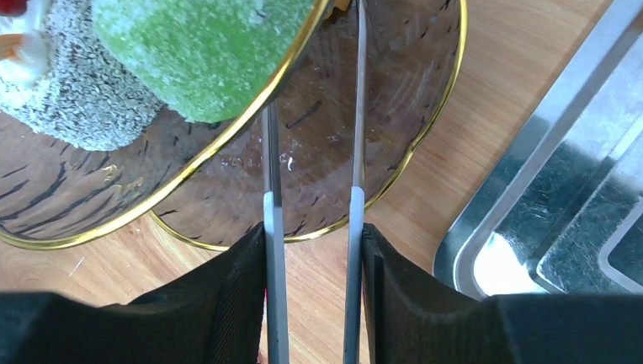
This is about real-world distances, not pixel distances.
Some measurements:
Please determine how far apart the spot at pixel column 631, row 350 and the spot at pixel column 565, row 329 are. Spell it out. Five millimetres.
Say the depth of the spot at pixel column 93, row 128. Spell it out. One hundred twelve millimetres.
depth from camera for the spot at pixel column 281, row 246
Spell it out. One hundred twenty-eight millimetres.
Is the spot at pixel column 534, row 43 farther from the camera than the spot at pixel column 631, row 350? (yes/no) Yes.
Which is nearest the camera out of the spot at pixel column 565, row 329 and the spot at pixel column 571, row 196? The spot at pixel column 565, row 329.
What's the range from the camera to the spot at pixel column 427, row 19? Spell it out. One hundred eighty-eight millimetres.
